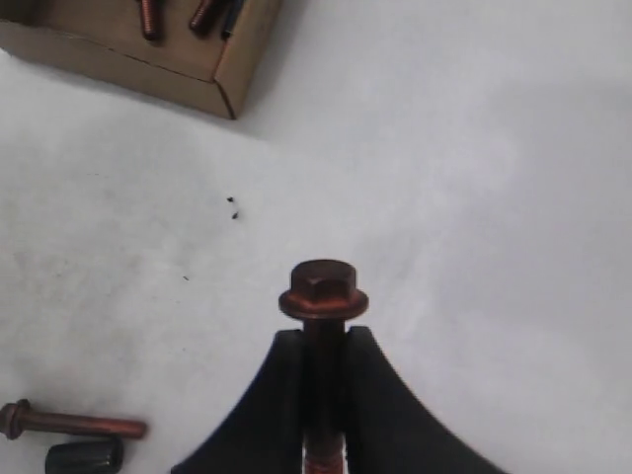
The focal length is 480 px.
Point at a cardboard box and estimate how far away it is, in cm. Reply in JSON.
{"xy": [118, 64], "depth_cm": 25.5}
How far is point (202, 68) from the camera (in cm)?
29.0
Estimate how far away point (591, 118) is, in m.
0.29
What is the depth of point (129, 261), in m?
0.28
